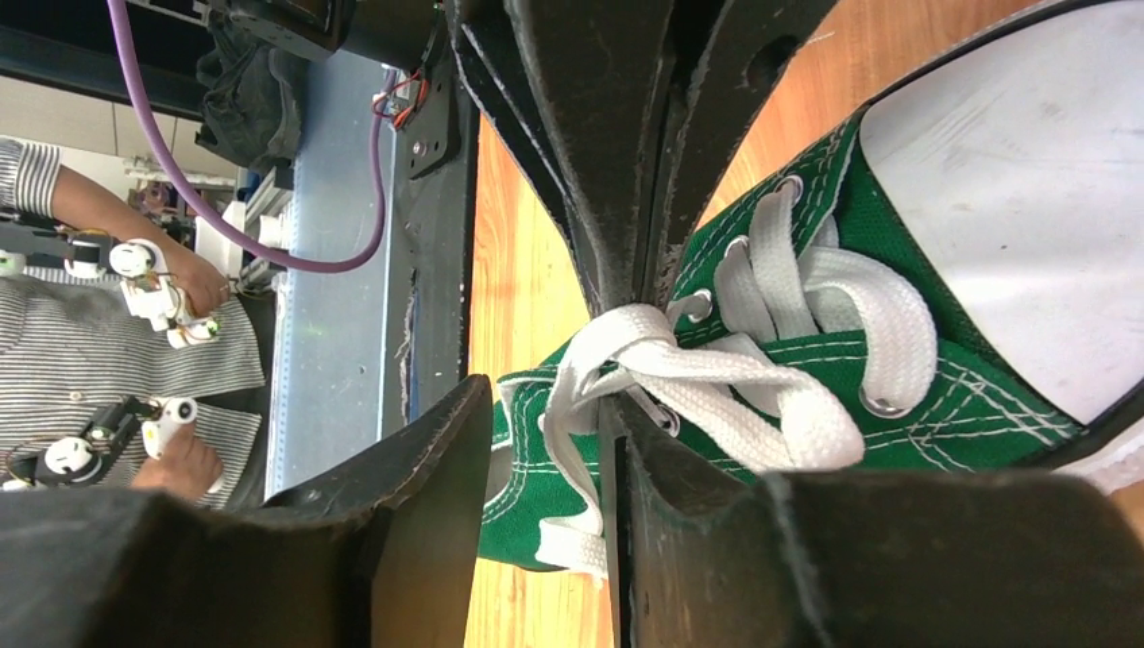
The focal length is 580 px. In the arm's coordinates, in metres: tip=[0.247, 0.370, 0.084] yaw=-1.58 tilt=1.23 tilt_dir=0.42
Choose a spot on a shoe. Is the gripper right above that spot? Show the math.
Shoe: at (899, 330)
Spot straight below the gripper: (719, 394)
Gap right in the image: about 0.078 m
Gap up in the image: about 0.010 m
Image right, in the arm's axes = (cos(yaw), sin(yaw)) = (cos(-1.58), sin(-1.58)) = (-0.009, -1.000)
Image up, in the arm's axes = (-sin(yaw), cos(yaw)) = (1.000, -0.009)
Move = gap right * image right + gap up * image up = 0.078 * (-0.009, -1.000) + 0.010 * (1.000, -0.009) = (0.009, -0.078) m
New position = tip + move = (0.247, 0.370) + (0.009, -0.078) = (0.256, 0.292) m
Distance to move = sqrt(0.009^2 + (-0.078)^2) = 0.079 m
Lined up (within 0.02 m)? 0.079 >= 0.02, so no
